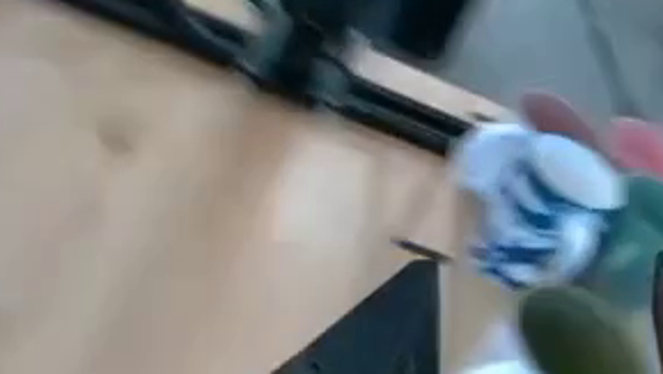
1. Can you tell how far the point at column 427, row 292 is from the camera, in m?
0.096
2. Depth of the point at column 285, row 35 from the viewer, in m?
0.877
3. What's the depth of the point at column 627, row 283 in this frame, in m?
0.569
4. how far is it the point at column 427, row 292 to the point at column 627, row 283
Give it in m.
0.527
